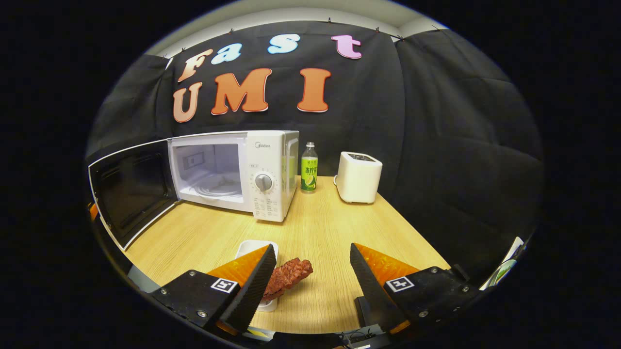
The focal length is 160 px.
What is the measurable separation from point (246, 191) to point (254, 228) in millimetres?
112

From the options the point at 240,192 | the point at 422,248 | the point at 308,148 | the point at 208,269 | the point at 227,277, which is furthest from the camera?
the point at 308,148

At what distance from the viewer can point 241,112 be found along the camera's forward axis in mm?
687

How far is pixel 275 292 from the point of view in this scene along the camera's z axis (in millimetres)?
140

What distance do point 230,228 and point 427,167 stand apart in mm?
890

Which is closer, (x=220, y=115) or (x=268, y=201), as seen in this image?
(x=268, y=201)

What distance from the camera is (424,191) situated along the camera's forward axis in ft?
2.18

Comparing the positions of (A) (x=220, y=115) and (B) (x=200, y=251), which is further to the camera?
(A) (x=220, y=115)

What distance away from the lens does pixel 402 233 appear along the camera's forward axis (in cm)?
34.3

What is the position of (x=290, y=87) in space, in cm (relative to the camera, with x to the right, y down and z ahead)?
(-10.4, -51.6, 65.4)

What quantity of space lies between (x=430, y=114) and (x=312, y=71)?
0.66 metres

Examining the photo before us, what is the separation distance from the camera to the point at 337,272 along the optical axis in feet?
0.76

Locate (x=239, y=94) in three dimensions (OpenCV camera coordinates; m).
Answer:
(-0.379, -0.500, 0.642)

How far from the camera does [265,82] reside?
63.0 centimetres

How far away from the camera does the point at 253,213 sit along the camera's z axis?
0.37 meters

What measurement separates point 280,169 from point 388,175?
0.73 meters

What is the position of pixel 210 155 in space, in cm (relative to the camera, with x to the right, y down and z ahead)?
(-45.5, -11.5, 58.2)

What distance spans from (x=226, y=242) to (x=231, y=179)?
34.5cm

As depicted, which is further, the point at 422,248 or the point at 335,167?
the point at 335,167

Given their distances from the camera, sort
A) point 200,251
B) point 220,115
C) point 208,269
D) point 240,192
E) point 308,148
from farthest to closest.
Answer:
point 220,115, point 308,148, point 240,192, point 200,251, point 208,269

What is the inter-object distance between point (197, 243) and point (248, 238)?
0.13 metres

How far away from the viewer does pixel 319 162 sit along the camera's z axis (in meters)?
0.81

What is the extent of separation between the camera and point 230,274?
0.260 feet
